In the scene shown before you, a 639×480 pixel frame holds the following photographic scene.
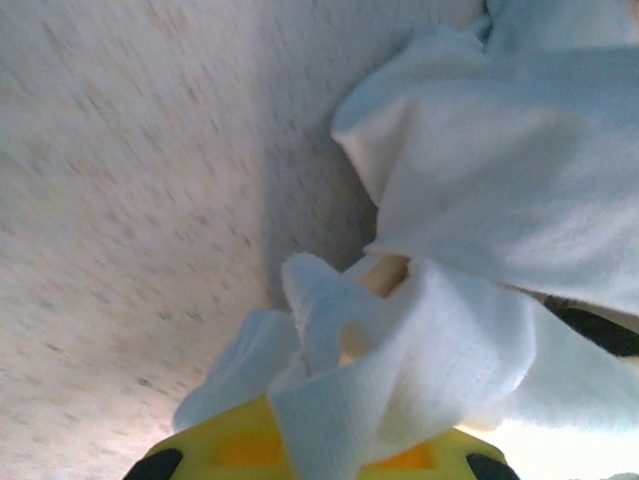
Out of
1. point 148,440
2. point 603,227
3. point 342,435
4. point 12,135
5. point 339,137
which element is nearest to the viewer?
point 342,435

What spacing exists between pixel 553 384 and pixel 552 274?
0.143ft

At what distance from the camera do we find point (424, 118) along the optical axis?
163 mm

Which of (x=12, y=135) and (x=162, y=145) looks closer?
(x=12, y=135)

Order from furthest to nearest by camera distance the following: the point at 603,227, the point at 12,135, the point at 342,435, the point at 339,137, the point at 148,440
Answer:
the point at 339,137 > the point at 148,440 > the point at 12,135 > the point at 603,227 > the point at 342,435

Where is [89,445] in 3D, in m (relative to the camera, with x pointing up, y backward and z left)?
(-0.075, -0.154, 0.084)

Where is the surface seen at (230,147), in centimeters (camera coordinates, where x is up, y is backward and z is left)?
(3.8, -17.8, 3.7)

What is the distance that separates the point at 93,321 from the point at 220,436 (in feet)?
0.360

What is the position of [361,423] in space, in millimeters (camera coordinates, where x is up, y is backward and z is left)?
(-27, -62, -6)

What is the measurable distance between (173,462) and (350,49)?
196 mm

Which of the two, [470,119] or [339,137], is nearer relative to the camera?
[470,119]

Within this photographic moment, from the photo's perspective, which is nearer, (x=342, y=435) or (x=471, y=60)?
(x=342, y=435)

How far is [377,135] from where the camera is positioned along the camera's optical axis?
0.181 m

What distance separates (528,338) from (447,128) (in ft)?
0.314

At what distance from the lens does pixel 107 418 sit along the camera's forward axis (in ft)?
0.515

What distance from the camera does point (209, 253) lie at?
0.575 ft

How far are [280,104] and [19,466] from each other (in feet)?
0.552

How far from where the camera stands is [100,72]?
0.154 meters

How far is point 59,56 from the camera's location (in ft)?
0.483

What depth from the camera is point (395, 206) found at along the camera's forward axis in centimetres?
16.8

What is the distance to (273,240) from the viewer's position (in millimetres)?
189

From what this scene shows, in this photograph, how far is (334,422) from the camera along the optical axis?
6.1 cm

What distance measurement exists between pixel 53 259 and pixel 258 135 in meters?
0.092
